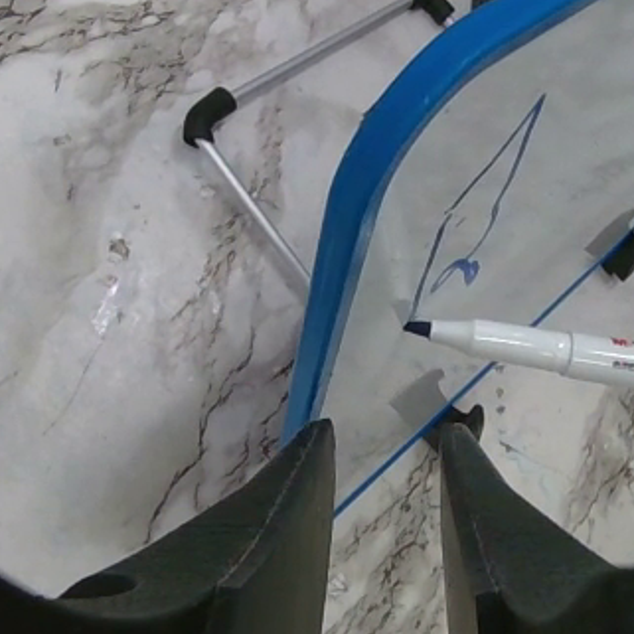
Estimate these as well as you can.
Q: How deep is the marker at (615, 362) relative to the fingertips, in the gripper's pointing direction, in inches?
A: Approximately 0.8 in.
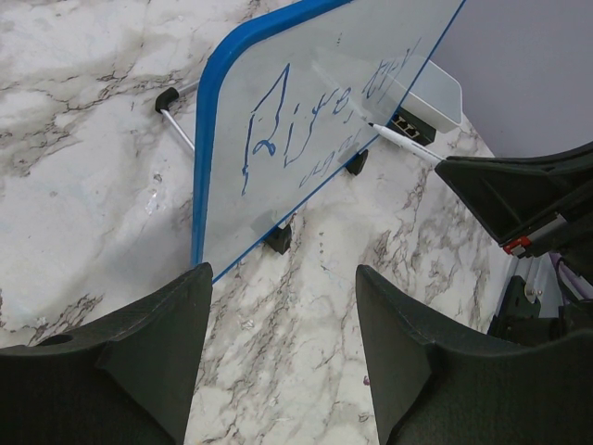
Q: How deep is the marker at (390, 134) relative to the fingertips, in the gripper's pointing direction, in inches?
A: Approximately 7.5 in.
